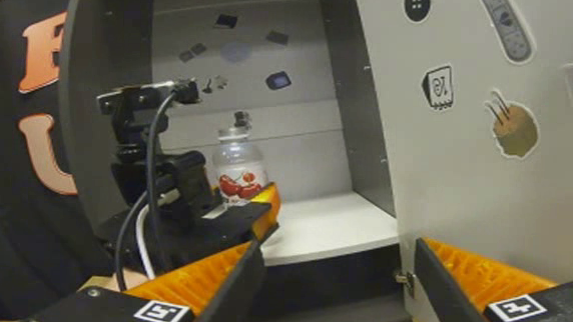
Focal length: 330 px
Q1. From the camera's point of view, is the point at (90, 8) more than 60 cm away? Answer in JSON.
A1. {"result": false}

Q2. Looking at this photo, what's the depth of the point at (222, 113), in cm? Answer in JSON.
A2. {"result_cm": 68.3}

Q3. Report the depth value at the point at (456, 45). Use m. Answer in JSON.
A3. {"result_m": 0.194}

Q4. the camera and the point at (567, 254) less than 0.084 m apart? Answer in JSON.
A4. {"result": false}

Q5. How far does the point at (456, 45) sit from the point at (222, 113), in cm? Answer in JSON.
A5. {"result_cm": 55.6}

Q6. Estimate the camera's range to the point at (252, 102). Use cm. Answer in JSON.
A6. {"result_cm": 68.5}

